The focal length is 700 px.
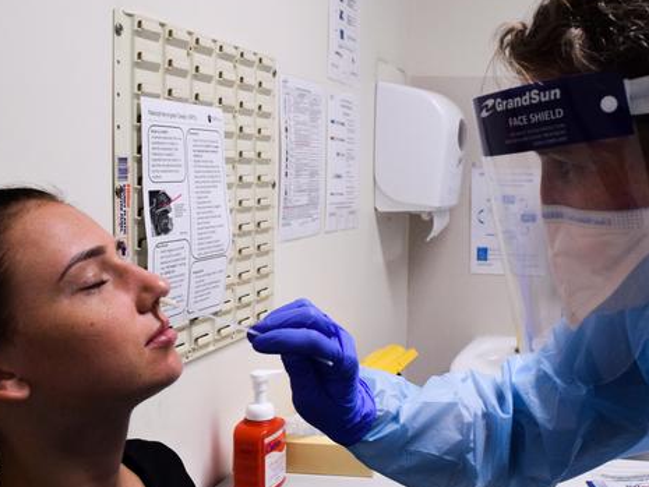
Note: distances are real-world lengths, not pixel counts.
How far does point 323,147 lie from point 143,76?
0.81m

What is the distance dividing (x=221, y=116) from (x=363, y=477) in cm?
83

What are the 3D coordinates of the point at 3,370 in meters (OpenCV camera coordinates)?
(-0.33, 0.13, 0.75)

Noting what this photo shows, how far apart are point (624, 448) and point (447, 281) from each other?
5.28 ft

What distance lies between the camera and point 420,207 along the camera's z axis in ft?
7.76

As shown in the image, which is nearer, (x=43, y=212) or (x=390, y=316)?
(x=43, y=212)

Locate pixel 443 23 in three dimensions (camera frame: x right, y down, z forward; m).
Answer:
(0.47, -0.87, 2.72)

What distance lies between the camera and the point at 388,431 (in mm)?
1143

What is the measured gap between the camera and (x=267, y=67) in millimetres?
1544

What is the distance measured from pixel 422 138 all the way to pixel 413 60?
1.89 ft

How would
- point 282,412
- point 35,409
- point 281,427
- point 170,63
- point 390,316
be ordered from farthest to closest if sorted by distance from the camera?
point 390,316 → point 282,412 → point 281,427 → point 170,63 → point 35,409

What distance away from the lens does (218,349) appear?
4.72ft

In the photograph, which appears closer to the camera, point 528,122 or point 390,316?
point 528,122

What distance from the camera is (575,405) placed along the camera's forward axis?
45.3 inches

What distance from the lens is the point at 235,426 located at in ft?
4.97

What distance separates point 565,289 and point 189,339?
2.25 ft

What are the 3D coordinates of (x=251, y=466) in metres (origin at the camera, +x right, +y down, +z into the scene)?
(-0.14, 0.44, 1.40)

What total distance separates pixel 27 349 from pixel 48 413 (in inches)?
3.2

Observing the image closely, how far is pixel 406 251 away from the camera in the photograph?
2.81 m

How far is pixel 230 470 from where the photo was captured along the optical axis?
60.6 inches

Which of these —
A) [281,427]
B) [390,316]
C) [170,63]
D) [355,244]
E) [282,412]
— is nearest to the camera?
[170,63]

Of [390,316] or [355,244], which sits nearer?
[355,244]

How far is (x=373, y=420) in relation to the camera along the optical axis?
114cm
